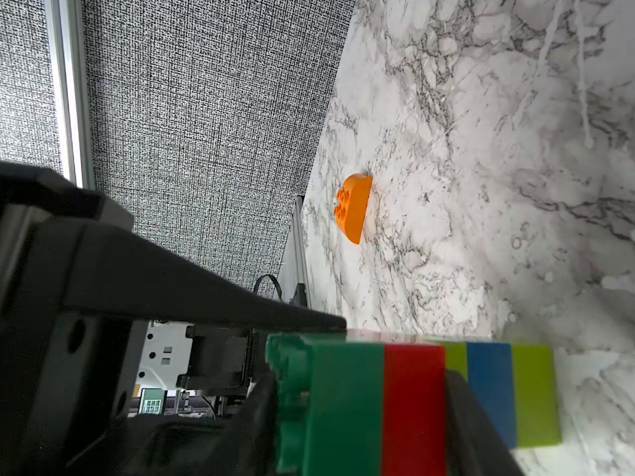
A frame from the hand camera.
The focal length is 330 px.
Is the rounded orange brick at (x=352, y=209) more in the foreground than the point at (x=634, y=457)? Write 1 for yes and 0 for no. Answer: 0
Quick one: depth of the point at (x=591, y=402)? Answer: 10.3 cm.
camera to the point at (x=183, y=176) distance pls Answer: The depth is 68.9 cm.
